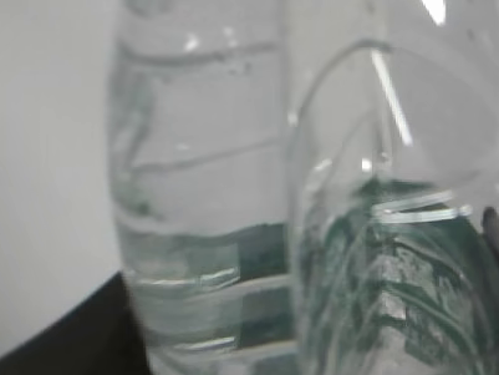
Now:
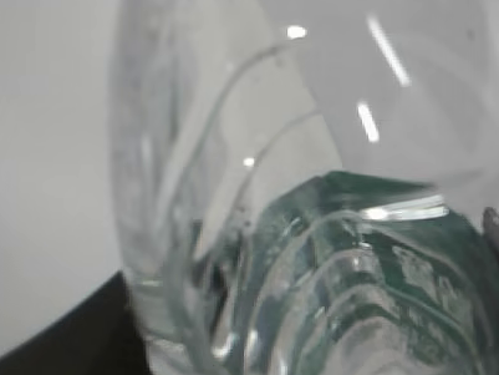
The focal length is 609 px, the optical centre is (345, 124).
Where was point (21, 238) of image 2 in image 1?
out of view
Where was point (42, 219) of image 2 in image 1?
out of view
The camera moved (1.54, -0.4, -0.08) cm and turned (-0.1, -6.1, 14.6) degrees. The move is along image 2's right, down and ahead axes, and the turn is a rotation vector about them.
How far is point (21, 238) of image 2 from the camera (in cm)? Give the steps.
Match in image 1: out of view, so can't triangulate
Depth by eye: about 27.8 cm
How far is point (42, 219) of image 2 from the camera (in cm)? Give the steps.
Match in image 1: out of view, so can't triangulate
Depth by eye: about 29.2 cm
